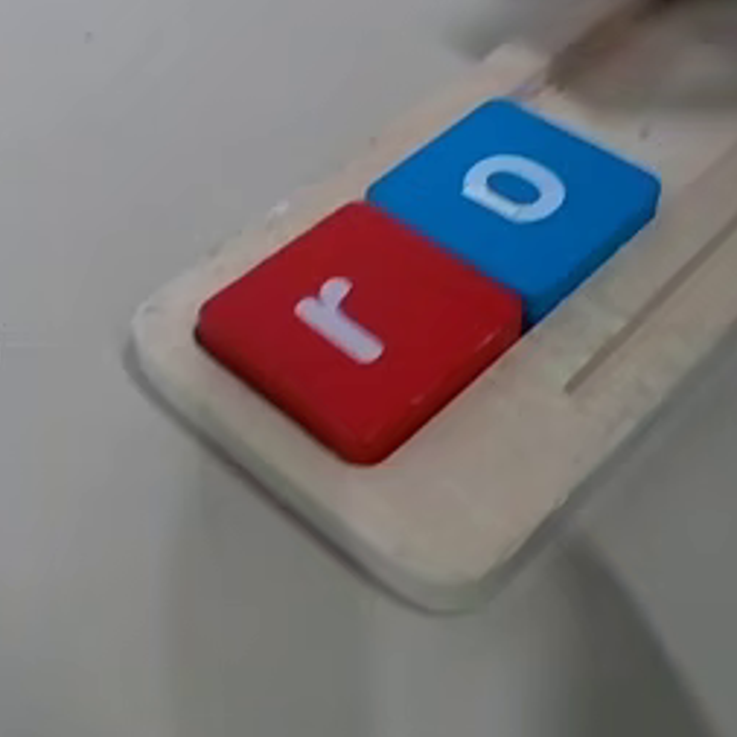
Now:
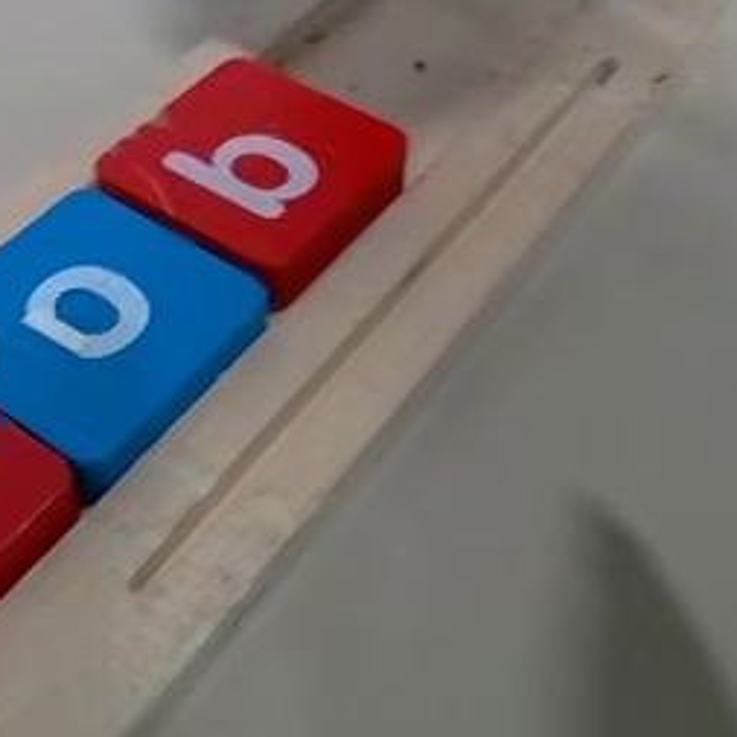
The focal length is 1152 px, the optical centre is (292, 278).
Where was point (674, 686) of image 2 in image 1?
out of view
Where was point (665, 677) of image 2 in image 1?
out of view
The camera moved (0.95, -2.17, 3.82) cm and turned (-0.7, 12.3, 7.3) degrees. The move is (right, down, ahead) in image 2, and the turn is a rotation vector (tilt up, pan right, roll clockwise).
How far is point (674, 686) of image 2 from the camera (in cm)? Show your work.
In image 1: out of view, so can't triangulate
Depth by eye ≈ 11.1 cm
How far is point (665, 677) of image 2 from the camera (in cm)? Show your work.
In image 1: out of view, so can't triangulate
Depth by eye ≈ 11.2 cm
